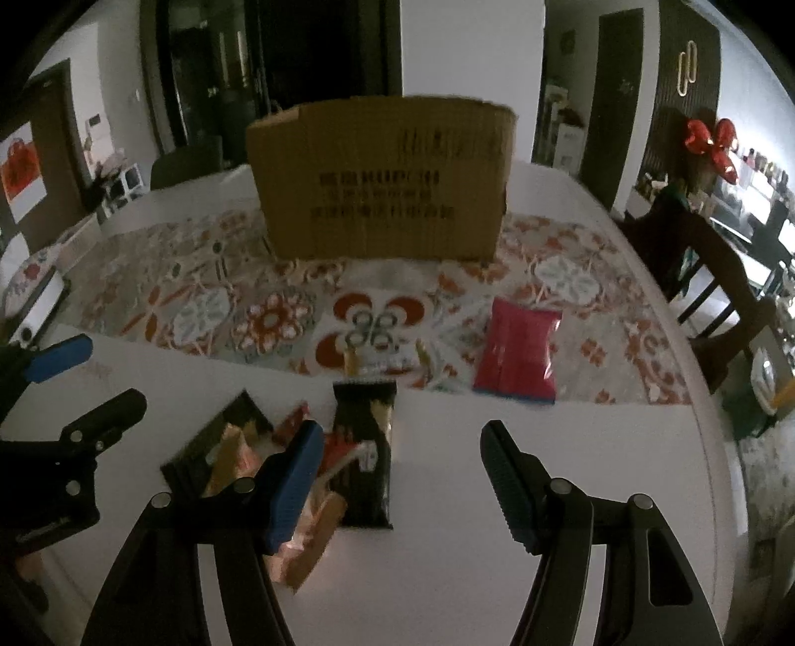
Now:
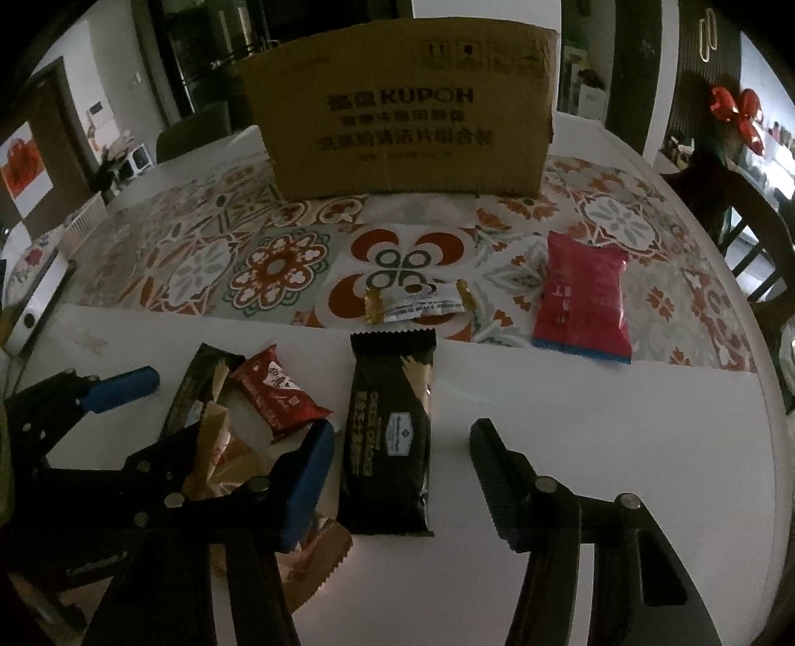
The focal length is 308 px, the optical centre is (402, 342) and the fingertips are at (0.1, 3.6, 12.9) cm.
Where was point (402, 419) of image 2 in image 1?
[370, 446]
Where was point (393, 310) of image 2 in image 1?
[365, 365]
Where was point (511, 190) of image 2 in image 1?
[469, 255]
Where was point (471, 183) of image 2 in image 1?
[435, 250]
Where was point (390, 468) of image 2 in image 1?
[362, 481]
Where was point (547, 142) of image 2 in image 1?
[501, 215]
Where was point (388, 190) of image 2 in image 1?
[365, 255]
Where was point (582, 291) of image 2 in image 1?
[515, 349]
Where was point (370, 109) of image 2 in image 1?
[353, 186]
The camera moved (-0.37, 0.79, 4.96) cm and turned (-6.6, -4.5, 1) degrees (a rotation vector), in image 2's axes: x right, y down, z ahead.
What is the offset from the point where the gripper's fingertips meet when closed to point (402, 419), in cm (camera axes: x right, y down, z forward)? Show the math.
Same point in image 1: (370, 446)
Lens distortion: too large to triangulate
Estimated depth ≈ 12.0 cm
Right of the camera = (x − centre x) × depth / focal length = (402 − 402) × 12.0 / 308 = 0.0 cm
Down from the camera = (y − centre y) × depth / focal length = (419 − 342) × 12.0 / 308 = 3.0 cm
Offset = (right, down, depth) − fingertips = (0.0, 3.0, 12.0) − (0.1, 3.6, 12.9) = (-0.1, -0.6, -0.9) cm
Between the fingers? yes
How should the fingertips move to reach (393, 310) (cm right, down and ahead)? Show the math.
Same point in image 1: (365, 365)
Lens distortion: small
Corrected for the turn = (365, 365) rotated by (6.6, 4.5, -1) degrees = (390, 330)
Shift in y = 330 − 310 = 20 px
Pixels from centre = 330 − 342 = -12 px
Depth = (focal length × move down − pixels from centre × move ahead) / shift = (308 × 0.79 − (-12) × 4.96) / 20 = (243.32 − (-59.52)) / 20 = 302.84 / 20 = 15.1 cm
Right of the camera = (x − centre x) × depth / focal length = (393 − 402) × 15.1 / 308 = -0.4 cm
Down from the camera = (y − centre y) × depth / focal length = (310 − 342) × 15.1 / 308 = -1.6 cm
Offset = (right, down, depth) − fingertips = (-0.4, -1.6, 15.1) − (0.1, 3.6, 12.9) = (-0.5, -5.2, 2.2) cm
Between the fingers? no
